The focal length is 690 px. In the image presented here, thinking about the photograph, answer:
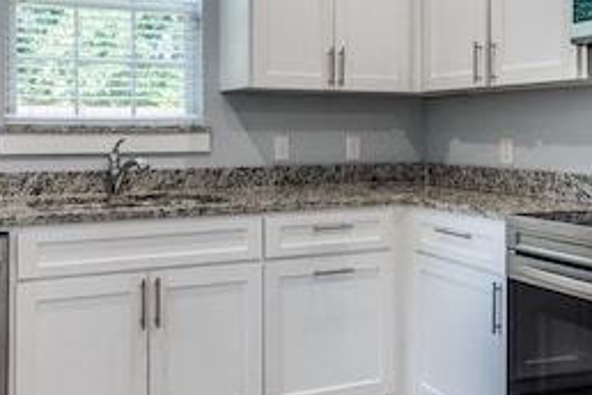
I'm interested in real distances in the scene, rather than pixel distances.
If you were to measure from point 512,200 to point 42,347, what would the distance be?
6.11 ft

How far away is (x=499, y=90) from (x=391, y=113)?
2.16ft

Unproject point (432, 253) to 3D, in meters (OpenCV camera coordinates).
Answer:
(0.52, 0.21, 2.85)

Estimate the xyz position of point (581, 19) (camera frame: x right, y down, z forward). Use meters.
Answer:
(0.96, -0.61, 2.41)

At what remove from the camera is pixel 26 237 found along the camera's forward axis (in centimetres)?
227

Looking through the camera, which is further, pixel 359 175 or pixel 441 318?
pixel 359 175

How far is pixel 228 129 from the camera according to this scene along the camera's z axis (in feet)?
10.6

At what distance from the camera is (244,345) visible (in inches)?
106

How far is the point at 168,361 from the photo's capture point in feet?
8.39

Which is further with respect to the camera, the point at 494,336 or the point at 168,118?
the point at 168,118

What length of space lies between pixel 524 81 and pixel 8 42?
2.07m

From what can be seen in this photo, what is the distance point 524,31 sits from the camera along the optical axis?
8.80 ft

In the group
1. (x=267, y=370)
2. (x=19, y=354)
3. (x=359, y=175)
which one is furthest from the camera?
(x=359, y=175)

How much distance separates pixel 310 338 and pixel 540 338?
2.79 feet

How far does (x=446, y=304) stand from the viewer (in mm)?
2803

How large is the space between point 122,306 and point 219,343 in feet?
1.32

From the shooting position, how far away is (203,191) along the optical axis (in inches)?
123

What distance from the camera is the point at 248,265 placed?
266cm

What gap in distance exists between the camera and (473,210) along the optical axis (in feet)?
8.57

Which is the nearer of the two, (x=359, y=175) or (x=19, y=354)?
(x=19, y=354)

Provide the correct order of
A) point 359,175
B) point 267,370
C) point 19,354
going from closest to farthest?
1. point 19,354
2. point 267,370
3. point 359,175

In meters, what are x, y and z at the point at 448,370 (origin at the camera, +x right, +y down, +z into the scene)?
(0.56, 0.64, 2.82)

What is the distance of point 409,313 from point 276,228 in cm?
70
